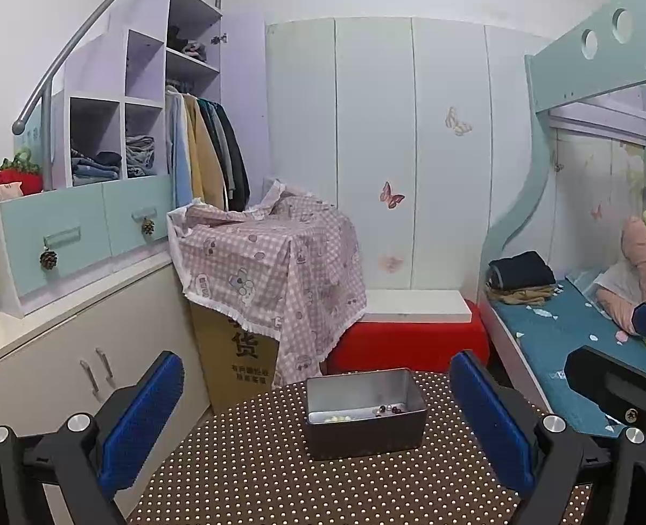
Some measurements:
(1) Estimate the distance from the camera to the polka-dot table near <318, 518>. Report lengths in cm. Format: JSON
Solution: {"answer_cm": 27.5}
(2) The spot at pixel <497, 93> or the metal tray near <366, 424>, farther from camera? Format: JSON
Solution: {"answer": "spot at pixel <497, 93>"}
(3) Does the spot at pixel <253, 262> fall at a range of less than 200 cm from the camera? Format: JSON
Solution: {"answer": true}
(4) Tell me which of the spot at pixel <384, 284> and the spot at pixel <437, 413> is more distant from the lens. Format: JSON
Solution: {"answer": "spot at pixel <384, 284>"}
